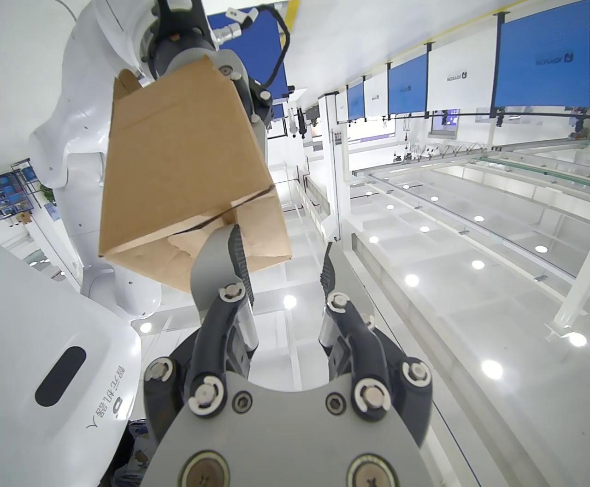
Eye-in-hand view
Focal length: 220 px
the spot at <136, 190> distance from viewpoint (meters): 0.113
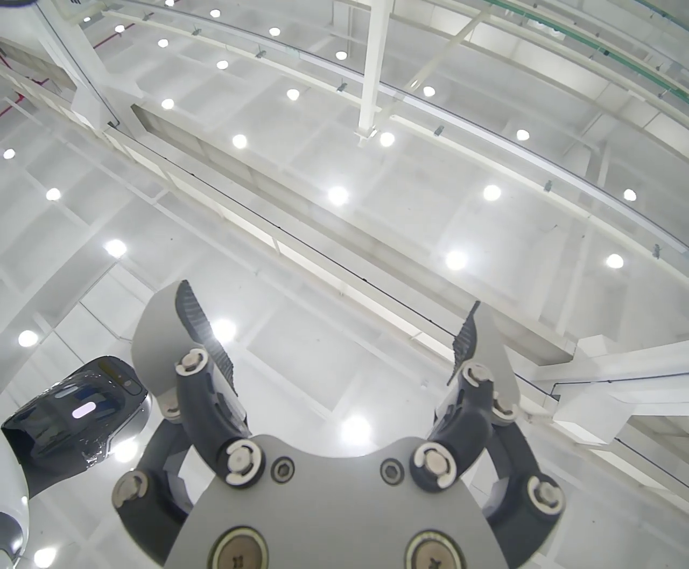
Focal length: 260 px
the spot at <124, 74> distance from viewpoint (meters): 4.782
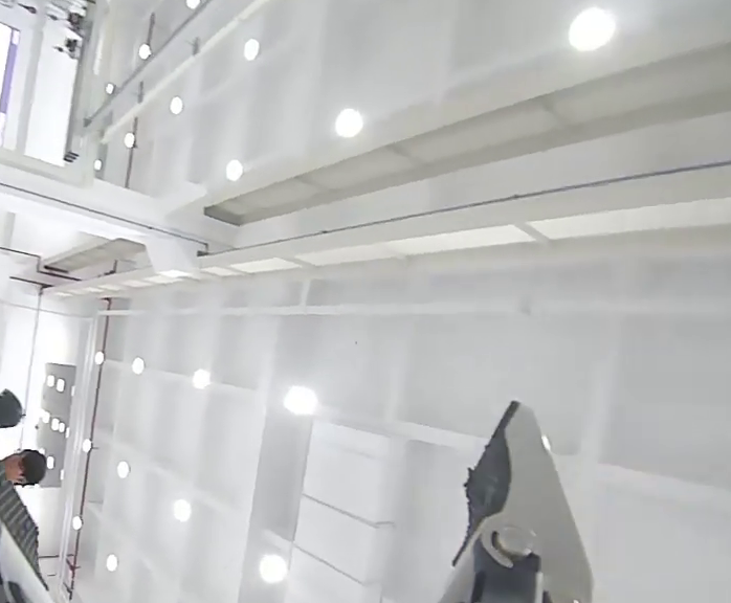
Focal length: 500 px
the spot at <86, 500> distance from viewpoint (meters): 6.907
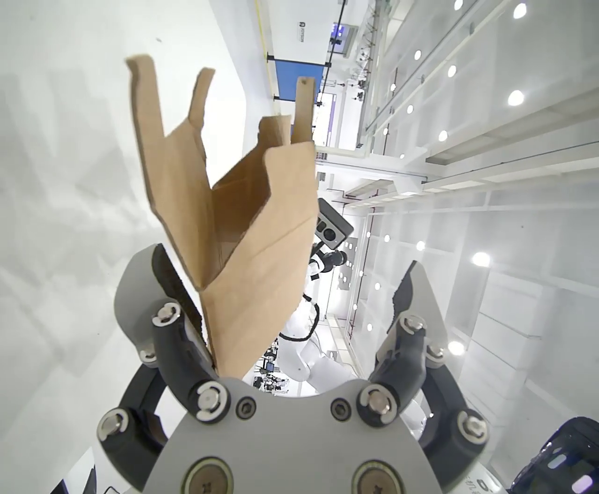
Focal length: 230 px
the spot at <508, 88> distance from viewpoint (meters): 3.325
